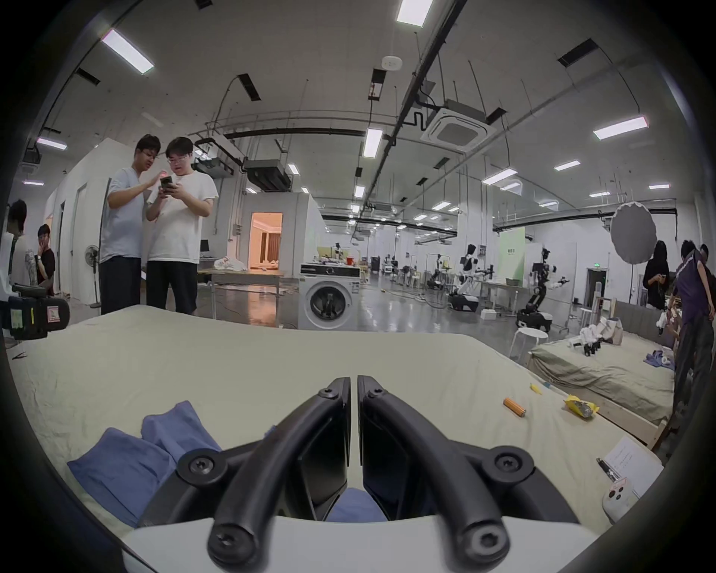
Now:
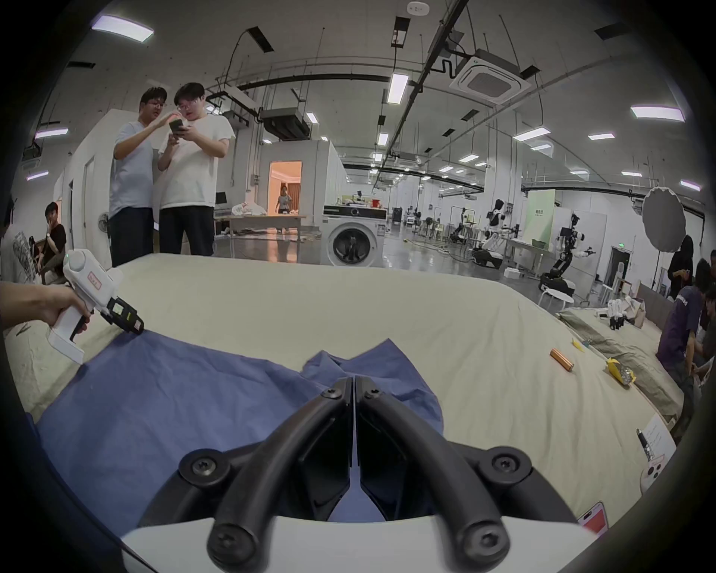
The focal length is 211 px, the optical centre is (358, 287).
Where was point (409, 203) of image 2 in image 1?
[386, 252]
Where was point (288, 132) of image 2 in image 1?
[269, 184]
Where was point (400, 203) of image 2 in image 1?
[378, 252]
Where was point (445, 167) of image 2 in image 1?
[419, 215]
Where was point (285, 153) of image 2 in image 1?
[267, 204]
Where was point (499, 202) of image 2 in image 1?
[471, 246]
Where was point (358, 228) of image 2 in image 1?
[334, 286]
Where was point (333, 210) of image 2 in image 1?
[310, 269]
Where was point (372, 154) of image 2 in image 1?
[350, 205]
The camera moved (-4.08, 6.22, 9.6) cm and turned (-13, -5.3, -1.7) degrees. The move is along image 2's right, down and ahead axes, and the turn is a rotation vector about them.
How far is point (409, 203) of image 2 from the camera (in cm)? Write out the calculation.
Same point in image 1: (386, 252)
Lens distortion: small
Without the rotation = (386, 252) rotated by (13, 5.3, 1.7) degrees = (411, 200)
Shift in y = 200 - 203 = -3 px, too small to triangulate
Estimated depth ≈ 693.8 cm
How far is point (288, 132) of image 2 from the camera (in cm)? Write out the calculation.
Same point in image 1: (269, 184)
Lens distortion: too large to triangulate
Estimated depth ≈ 483.0 cm
